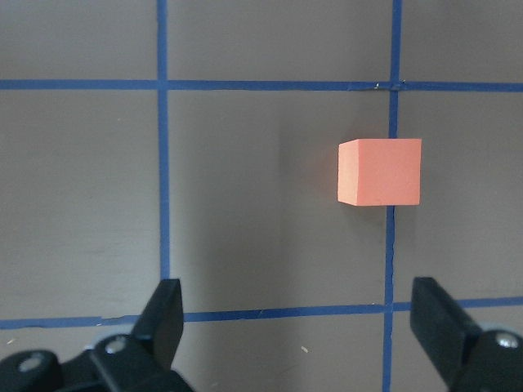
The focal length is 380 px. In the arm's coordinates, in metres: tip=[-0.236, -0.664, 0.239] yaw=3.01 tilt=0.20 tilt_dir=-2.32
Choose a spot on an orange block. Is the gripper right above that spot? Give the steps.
Orange block: at (378, 169)
Where the gripper would land: (258, 221)
Error right in the image ≈ 0.106 m
Error up in the image ≈ 0.051 m
Image right, in the arm's axes = (cos(yaw), sin(yaw)) = (cos(3.01), sin(3.01)) = (-0.991, 0.131)
Image up, in the arm's axes = (-sin(yaw), cos(yaw)) = (-0.131, -0.991)
Move = error right × image right + error up × image up = 0.106 × (-0.991, 0.131) + 0.051 × (-0.131, -0.991) = (-0.112, -0.037) m
New position = tip + move = (-0.236, -0.664) + (-0.112, -0.037) = (-0.348, -0.701) m
Length of the move = √((-0.112)² + (-0.037)²) = 0.118 m
Lined up (within 0.02 m)? 0.118 ≥ 0.02, so no
